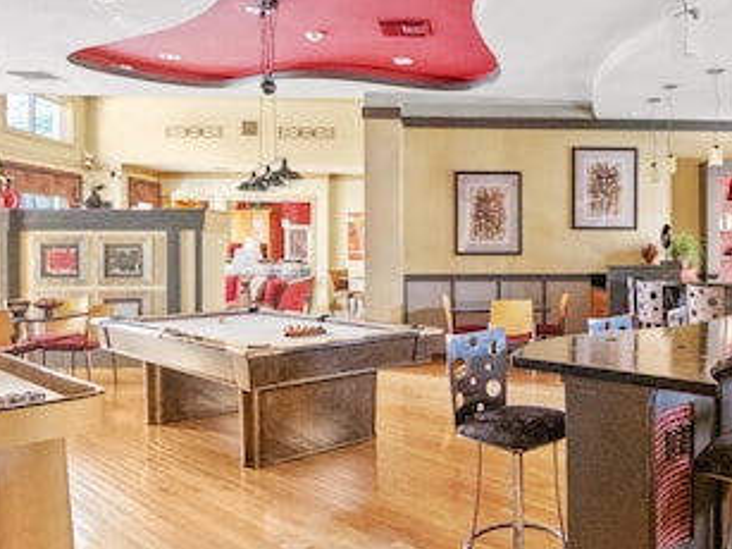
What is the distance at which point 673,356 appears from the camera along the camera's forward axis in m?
2.27

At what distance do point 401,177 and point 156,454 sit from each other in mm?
4405

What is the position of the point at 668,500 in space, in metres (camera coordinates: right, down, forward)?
(1.03, 0.78, 2.27)

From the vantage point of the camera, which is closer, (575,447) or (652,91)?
(575,447)

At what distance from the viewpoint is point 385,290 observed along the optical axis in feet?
27.8

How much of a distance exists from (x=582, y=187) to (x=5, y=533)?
689 centimetres

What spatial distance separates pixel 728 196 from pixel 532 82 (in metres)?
3.15

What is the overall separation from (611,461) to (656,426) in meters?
0.19

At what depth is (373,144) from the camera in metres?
8.38

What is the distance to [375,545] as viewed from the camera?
3443 mm

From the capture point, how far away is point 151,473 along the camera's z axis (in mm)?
4793

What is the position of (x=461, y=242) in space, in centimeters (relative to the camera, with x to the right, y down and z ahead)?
(120, -39, 860)

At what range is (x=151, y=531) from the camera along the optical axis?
3.87 metres

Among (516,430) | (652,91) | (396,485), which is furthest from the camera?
(652,91)

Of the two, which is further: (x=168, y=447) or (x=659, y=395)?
(x=168, y=447)

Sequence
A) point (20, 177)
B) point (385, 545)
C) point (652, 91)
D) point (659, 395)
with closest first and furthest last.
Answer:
point (659, 395) → point (385, 545) → point (652, 91) → point (20, 177)

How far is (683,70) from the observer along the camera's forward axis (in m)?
5.98

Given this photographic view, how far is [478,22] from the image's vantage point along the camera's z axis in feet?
17.4

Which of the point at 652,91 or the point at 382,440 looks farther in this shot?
the point at 652,91

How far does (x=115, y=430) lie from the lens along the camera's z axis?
5.92m

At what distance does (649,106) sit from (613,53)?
1.92 meters

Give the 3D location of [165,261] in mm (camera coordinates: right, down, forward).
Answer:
(-2052, -150, 8312)

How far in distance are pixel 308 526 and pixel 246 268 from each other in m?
11.4
